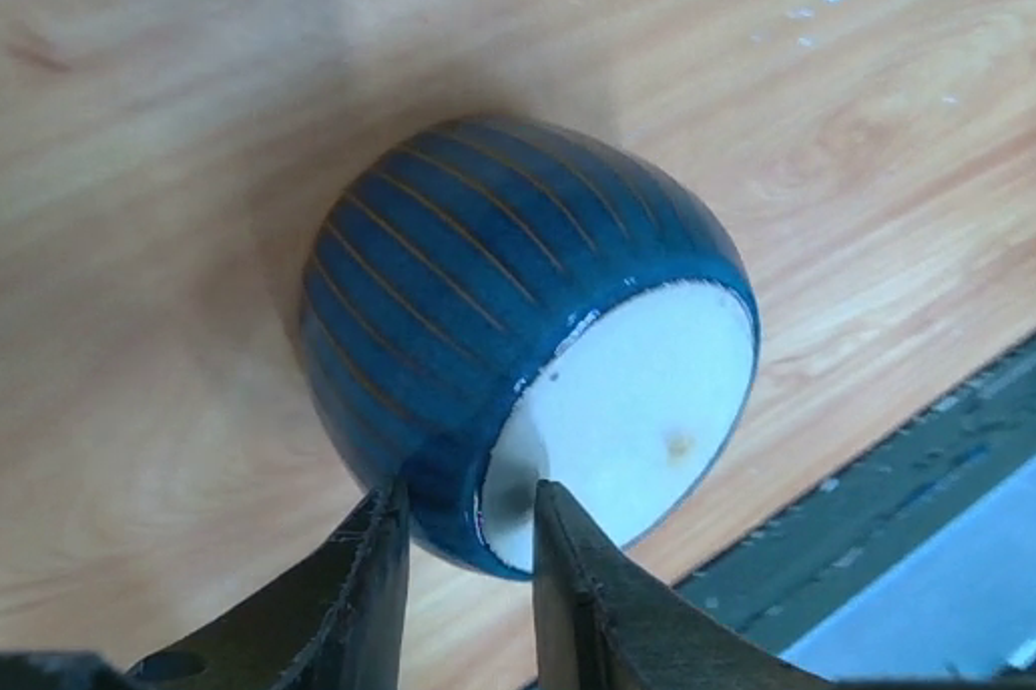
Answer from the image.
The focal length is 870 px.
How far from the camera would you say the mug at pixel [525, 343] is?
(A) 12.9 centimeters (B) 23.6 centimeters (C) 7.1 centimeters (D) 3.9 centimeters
(A) 12.9 centimeters
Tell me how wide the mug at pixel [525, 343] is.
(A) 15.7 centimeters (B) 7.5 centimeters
(B) 7.5 centimeters
